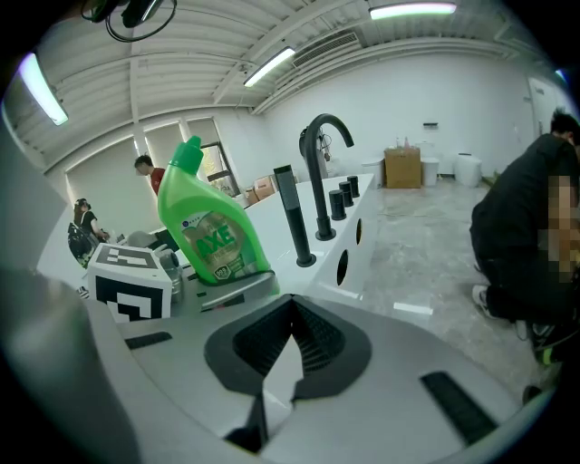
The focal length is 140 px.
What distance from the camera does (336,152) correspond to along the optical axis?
8.959ft

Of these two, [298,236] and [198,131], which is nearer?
[298,236]

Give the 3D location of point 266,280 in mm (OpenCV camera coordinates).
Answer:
(-30, 61, 153)

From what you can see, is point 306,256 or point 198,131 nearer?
point 306,256

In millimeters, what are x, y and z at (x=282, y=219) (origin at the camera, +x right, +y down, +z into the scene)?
(-40, -36, 537)

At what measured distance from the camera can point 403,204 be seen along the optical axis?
1.350m

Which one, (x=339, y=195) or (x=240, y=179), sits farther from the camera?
(x=240, y=179)

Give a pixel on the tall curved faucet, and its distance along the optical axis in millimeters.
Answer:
[319, 182], 276 millimeters

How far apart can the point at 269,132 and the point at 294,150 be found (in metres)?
1.003

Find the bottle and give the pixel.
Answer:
[210,227]

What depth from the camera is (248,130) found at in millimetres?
2970

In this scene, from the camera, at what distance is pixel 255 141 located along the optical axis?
10.336ft

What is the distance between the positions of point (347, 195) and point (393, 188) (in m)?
2.055

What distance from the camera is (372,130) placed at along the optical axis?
2074 mm

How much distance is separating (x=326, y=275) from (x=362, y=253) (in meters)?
0.381

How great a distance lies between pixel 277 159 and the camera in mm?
3720

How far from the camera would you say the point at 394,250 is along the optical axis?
2.798 feet

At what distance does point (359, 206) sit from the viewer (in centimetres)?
45.6

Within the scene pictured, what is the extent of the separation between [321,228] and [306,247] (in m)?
0.086
